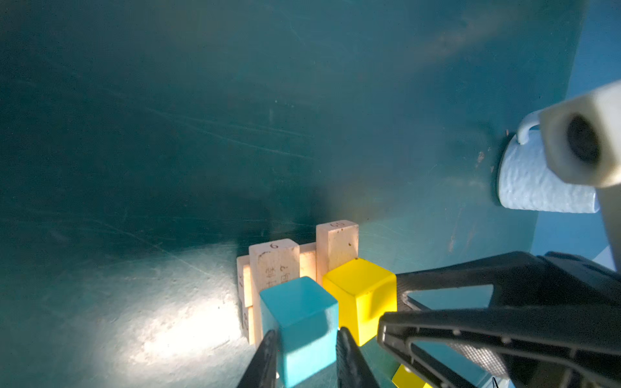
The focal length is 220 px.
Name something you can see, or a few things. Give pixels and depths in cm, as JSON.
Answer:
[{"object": "teal cube", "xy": [299, 301], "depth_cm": 10.2}, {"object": "yellow cube", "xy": [361, 288], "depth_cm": 11.6}]

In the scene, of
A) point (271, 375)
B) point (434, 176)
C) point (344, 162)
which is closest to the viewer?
point (271, 375)

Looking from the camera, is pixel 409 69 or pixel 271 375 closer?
pixel 271 375

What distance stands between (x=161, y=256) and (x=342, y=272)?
3.89 inches

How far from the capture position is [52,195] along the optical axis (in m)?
0.087

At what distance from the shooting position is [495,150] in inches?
11.32

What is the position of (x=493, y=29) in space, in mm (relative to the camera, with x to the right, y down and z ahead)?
(203, -187, 235)

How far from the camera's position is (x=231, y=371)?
14.2cm

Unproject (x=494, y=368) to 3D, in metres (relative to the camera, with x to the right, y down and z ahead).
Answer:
(0.095, 0.072, 0.109)

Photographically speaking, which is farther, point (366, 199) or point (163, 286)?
point (366, 199)

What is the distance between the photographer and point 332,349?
0.103m

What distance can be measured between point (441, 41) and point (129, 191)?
10.26 inches

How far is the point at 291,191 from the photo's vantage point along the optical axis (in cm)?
14.3

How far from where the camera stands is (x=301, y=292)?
0.355ft

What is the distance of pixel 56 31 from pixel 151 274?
0.098 m

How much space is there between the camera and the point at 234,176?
0.402ft

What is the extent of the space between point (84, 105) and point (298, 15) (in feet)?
0.374

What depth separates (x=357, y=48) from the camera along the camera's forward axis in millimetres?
150
